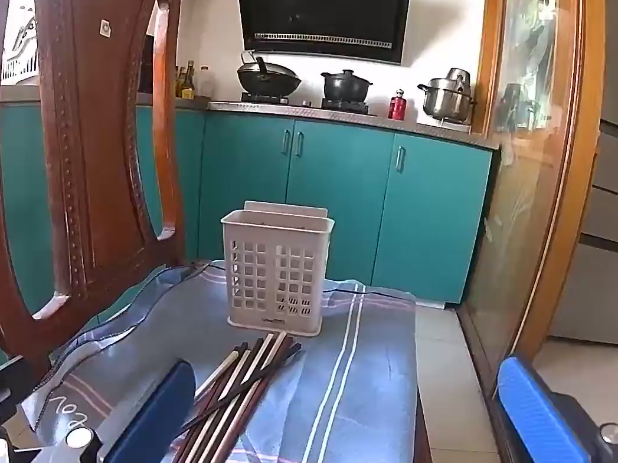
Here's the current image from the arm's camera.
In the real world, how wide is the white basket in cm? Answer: 13.4
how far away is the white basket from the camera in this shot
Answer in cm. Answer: 45.3
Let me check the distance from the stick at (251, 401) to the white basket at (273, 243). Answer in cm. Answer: 19.7
